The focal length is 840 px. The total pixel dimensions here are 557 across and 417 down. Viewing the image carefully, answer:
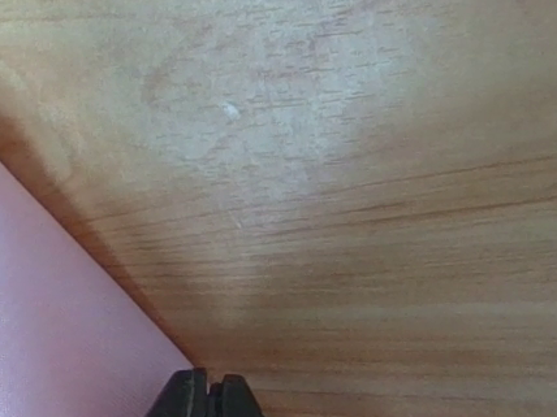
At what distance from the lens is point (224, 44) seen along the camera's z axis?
12.7 centimetres

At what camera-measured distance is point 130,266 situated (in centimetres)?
15.4

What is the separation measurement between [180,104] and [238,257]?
1.11 inches

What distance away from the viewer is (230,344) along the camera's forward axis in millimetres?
153

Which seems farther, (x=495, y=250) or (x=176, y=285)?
(x=176, y=285)

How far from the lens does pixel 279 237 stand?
0.139 metres

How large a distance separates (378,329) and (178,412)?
4.0cm

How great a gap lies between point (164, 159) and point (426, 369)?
56mm

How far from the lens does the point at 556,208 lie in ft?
0.396

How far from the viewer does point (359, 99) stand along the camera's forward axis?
12.4 cm

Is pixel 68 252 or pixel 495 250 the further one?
pixel 68 252

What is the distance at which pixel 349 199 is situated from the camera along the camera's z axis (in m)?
0.132

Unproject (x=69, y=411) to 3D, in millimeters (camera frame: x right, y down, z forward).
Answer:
(-39, 38, 152)

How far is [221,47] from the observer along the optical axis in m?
0.127

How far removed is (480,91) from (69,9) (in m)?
0.064

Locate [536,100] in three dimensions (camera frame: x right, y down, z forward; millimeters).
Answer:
(34, -14, 115)

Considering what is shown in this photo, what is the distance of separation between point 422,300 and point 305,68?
0.041m

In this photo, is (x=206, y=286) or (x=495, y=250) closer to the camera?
(x=495, y=250)

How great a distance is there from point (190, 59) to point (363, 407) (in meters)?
0.068

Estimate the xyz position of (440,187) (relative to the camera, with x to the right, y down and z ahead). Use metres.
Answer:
(0.023, -0.003, 0.125)

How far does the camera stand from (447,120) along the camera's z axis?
121mm
